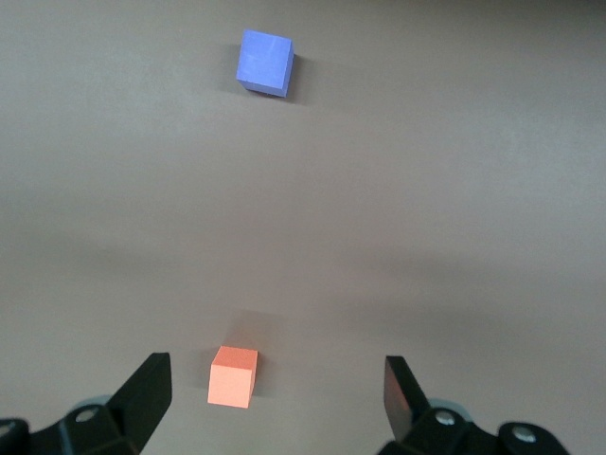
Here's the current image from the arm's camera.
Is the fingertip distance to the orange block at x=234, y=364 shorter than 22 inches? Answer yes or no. yes
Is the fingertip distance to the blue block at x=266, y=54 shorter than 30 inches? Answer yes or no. yes
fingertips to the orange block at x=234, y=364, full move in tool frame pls left: 3.6 inches, down: 7.2 inches, forward: 14.1 inches
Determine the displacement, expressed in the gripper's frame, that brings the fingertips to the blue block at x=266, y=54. left: 1.3 inches, up: 9.4 inches, forward: 12.4 inches
